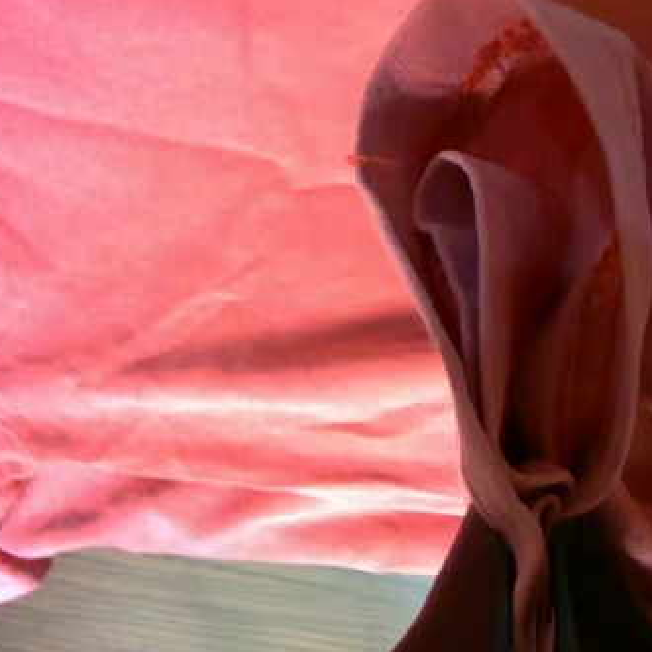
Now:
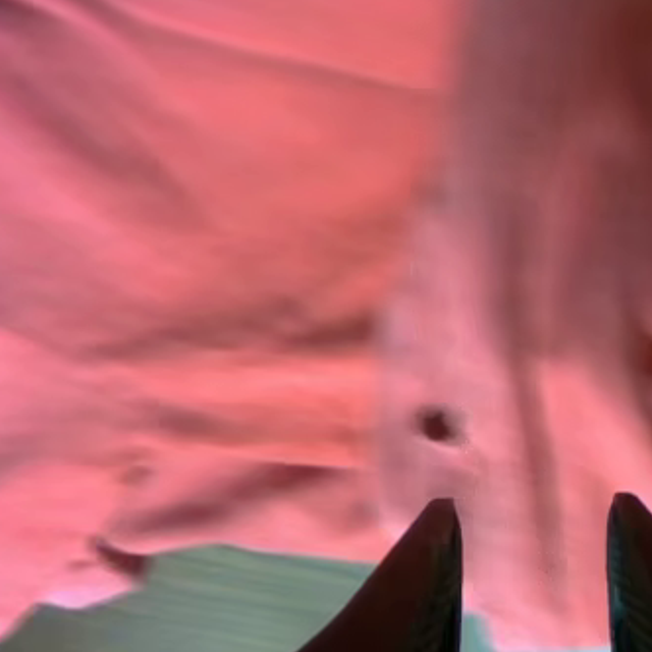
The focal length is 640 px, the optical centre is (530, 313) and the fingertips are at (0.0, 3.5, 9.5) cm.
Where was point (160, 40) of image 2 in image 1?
out of view
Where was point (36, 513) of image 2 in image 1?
out of view
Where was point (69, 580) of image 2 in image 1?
out of view
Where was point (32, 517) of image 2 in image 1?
out of view
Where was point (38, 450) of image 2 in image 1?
out of view
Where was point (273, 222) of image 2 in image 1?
[104, 262]
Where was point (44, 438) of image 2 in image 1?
out of view
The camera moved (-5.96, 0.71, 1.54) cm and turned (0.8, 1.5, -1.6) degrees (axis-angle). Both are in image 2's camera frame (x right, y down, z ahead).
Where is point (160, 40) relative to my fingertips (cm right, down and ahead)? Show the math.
In image 1: out of view, so can't triangulate
Depth by eye ≈ 14.3 cm
Right of the camera ≈ -8.4 cm
Down from the camera ≈ -6.2 cm
From the fingertips = (right, down, depth) - fingertips = (-8.4, -6.2, 14.3) - (0.0, 3.5, 9.5) = (-8.4, -9.7, 4.8) cm
Would the fingertips close on that exact spot? no
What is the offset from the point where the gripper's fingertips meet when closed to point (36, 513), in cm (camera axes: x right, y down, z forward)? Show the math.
In image 1: out of view, so can't triangulate
Depth by eye ≈ 18.4 cm
Right of the camera ≈ -14.4 cm
Down from the camera ≈ 5.8 cm
From the fingertips = (right, down, depth) - fingertips = (-14.4, 5.8, 18.4) - (0.0, 3.5, 9.5) = (-14.4, 2.3, 8.9) cm
Would the fingertips close on that exact spot? no
